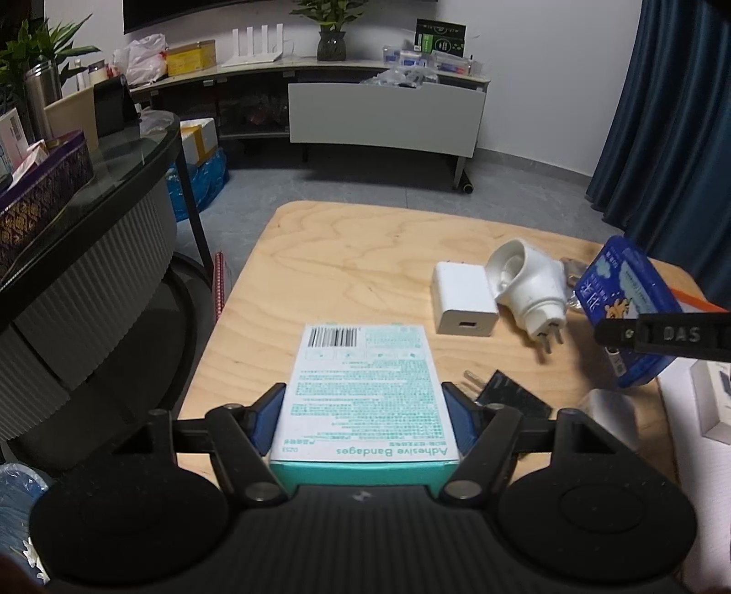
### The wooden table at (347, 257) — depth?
29.1 centimeters

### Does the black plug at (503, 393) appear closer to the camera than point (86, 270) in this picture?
yes

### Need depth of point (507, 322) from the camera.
25.1 centimeters

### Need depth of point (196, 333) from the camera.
70.9 centimeters

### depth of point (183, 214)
95.6 centimeters

